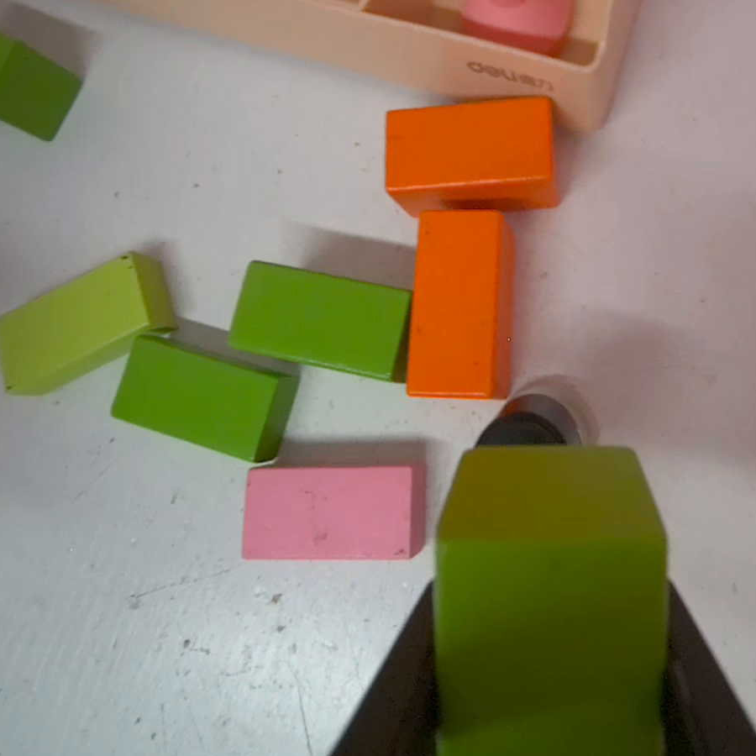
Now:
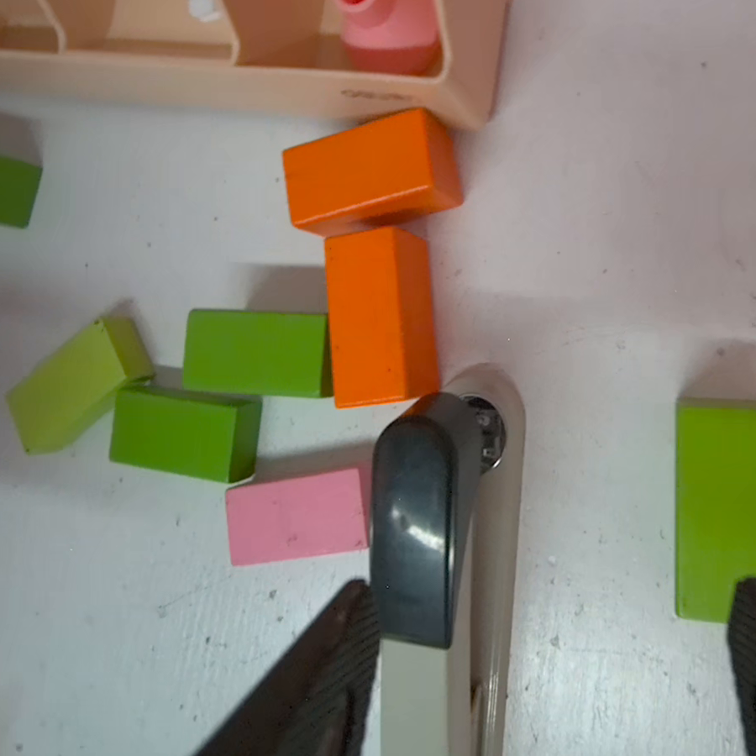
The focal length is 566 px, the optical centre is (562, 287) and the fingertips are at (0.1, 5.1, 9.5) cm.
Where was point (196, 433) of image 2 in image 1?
[224, 399]
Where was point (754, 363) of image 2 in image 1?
out of view
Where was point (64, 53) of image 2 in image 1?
out of view
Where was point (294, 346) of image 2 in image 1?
[368, 320]
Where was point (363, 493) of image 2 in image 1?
[414, 497]
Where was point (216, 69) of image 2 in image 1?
[340, 10]
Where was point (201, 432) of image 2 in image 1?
[230, 399]
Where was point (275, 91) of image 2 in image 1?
[391, 49]
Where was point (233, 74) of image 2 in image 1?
[357, 19]
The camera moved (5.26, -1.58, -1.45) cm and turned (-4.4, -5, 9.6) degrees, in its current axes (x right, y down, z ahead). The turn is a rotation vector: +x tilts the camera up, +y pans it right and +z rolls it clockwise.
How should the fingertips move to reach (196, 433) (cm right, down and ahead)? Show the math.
Match in image 1: (224, 399)
Lens distortion: small
Corrected for the turn = (224, 399) rotated by (4.4, 5, -9.6) degrees = (310, 398)
Disparity in x = 310 − 196 = 114 px
Pixels from centre = 310 − 562 = -252 px
Depth = (focal length × move right − pixels from centre × move ahead) / disparity = (566 × 5.26 − (-252) × (-1.45)) / 114 = (2977.16 − 365.4) / 114 = 2611.76 / 114 = 22.9 cm
Right of the camera ≈ -14.8 cm
Down from the camera ≈ 5.5 cm
From the fingertips = (right, down, depth) − fingertips = (-14.8, 5.5, 22.9) − (0.1, 5.1, 9.5) = (-14.9, 0.4, 13.4) cm
Between the fingers? no
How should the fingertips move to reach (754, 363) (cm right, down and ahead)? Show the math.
Match in image 1: out of view, so can't triangulate
Depth ≈ 20.6 cm
Right of the camera ≈ 7.0 cm
Down from the camera ≈ 2.6 cm
From the fingertips = (right, down, depth) − fingertips = (7.0, 2.6, 20.6) − (0.1, 5.1, 9.5) = (6.9, -2.5, 11.1) cm
Between the fingers? no
